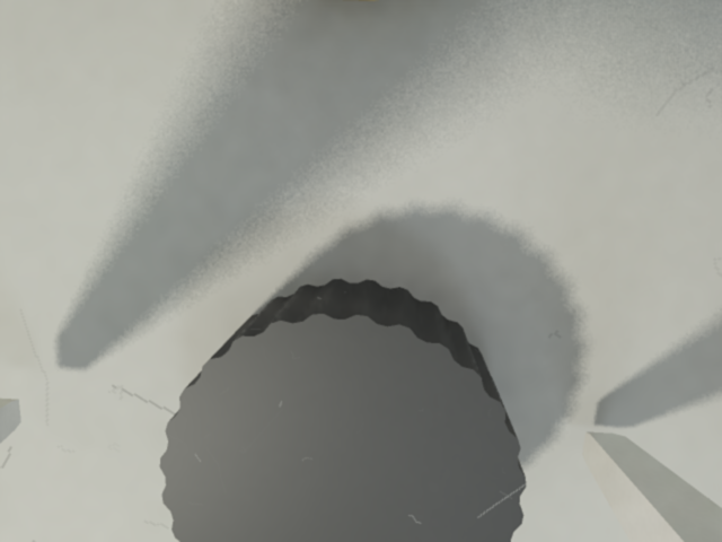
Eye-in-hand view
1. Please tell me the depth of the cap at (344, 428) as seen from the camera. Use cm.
7.9
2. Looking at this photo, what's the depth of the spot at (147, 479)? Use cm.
10.9
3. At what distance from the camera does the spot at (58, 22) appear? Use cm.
9.2
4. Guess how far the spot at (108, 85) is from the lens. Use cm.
9.4
